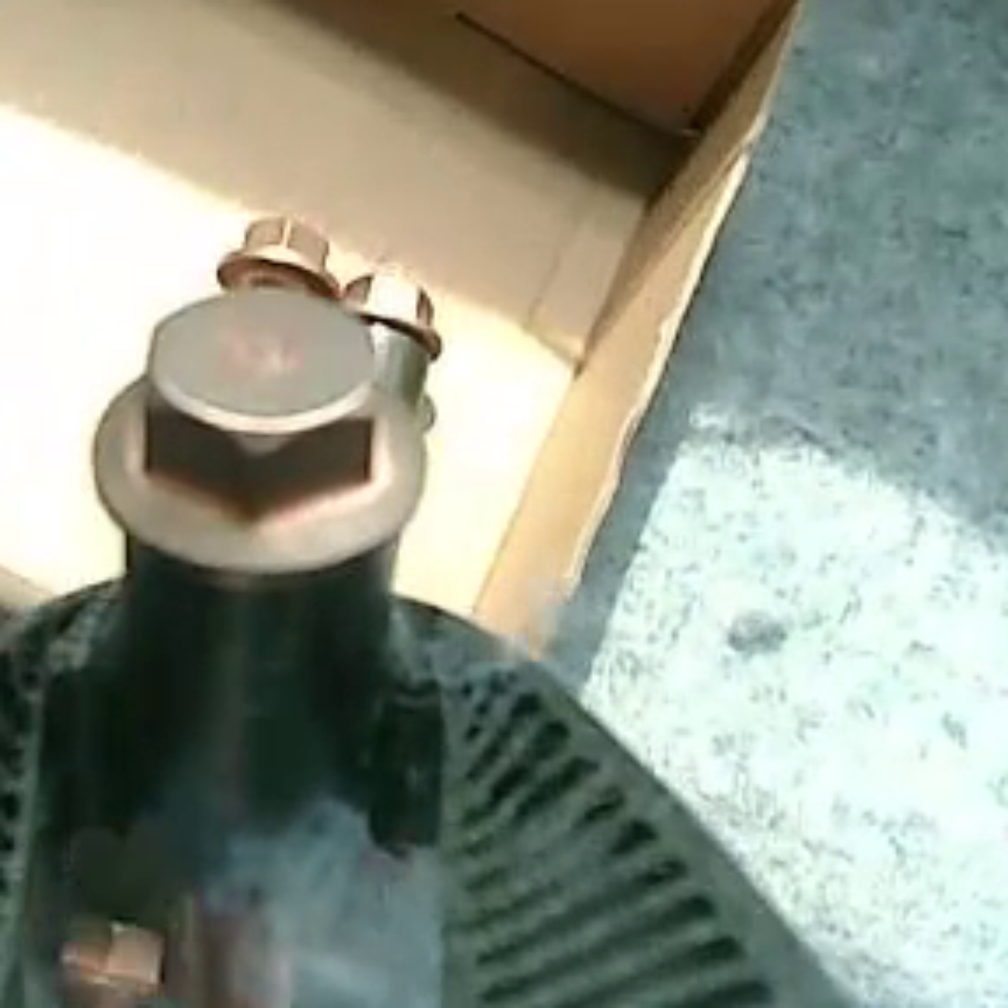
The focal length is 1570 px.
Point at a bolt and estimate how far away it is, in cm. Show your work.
Location: (285, 253)
Endpoints: (234, 251), (328, 260)
Size in the image = √((328 - 234)² + (260 - 251)²) = 94 px
True size ≈ 1.5 cm
Depth = focal length × true size / size in the image = 1570 × 1.5 / 94 = 25.1 cm
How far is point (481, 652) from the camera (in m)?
0.12
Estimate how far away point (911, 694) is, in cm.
26.8
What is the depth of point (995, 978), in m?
0.25
